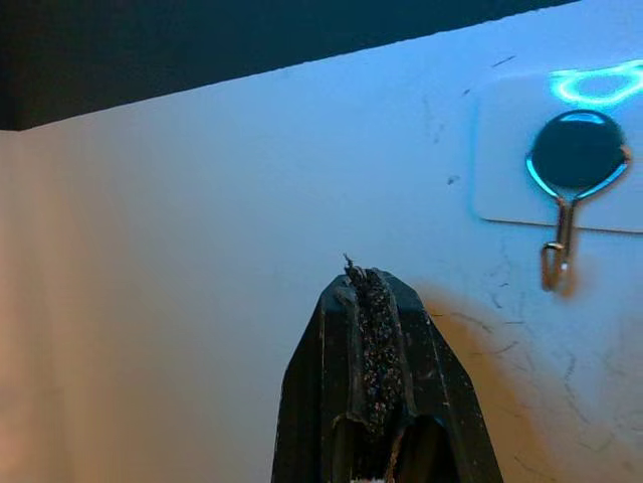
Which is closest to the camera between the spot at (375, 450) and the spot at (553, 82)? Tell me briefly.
The spot at (375, 450), it seems.
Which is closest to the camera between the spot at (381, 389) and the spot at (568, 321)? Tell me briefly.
The spot at (381, 389), it seems.
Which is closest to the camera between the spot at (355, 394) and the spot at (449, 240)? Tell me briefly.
The spot at (355, 394), it seems.
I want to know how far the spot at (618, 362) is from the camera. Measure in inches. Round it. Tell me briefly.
Close to 4 inches.
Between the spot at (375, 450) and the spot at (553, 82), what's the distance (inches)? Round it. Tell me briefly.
Best guess: 4 inches.
